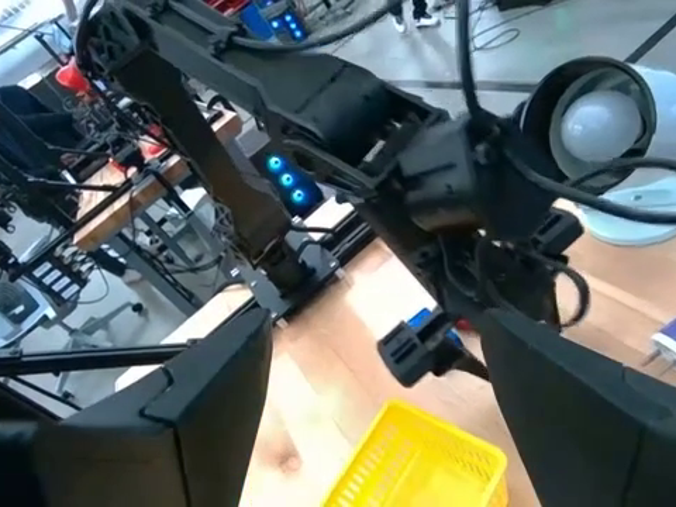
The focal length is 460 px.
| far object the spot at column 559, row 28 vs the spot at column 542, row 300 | the spot at column 559, row 28 |
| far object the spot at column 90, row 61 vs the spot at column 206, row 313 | the spot at column 206, row 313 |
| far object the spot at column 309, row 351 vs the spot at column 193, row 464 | the spot at column 309, row 351 |
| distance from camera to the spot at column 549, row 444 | 7.9cm |
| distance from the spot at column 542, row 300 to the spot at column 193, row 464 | 26.9cm |
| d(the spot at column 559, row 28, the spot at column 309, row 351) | 292.9cm |
